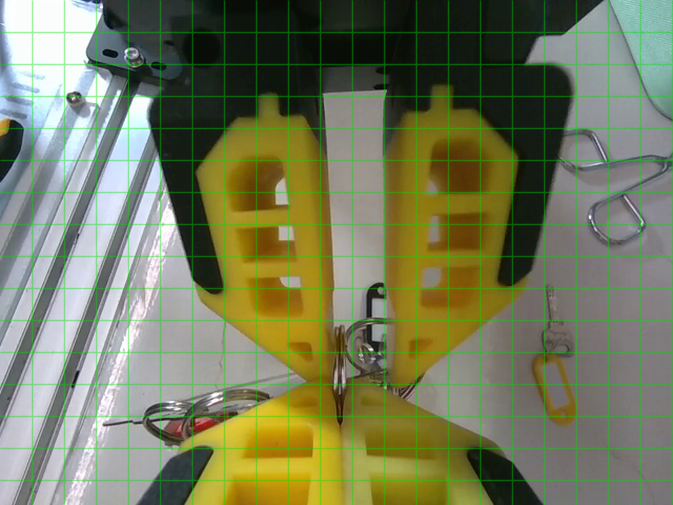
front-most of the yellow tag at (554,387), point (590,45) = The yellow tag at (554,387)
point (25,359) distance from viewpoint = 246 millimetres
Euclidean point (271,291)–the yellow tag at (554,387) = 275 millimetres
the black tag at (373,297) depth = 286 millimetres
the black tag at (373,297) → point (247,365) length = 95 millimetres
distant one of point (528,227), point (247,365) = Point (247,365)
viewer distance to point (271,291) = 87 millimetres
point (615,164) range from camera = 347 millimetres
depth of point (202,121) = 68 millimetres
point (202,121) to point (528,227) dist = 59 millimetres
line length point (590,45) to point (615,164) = 123 millimetres
